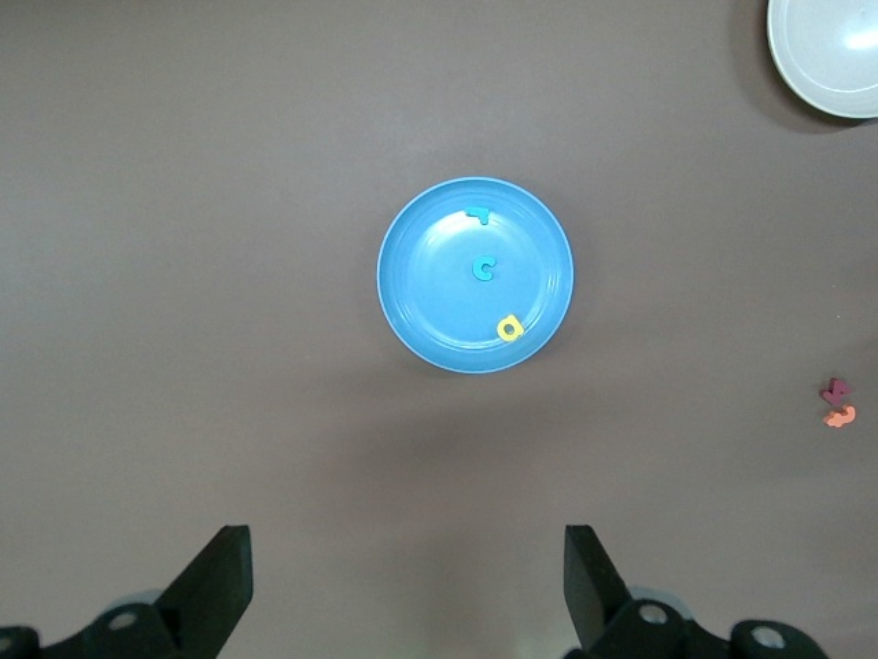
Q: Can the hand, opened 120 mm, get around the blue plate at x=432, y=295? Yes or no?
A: No
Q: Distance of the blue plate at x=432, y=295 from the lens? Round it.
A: 0.56 m
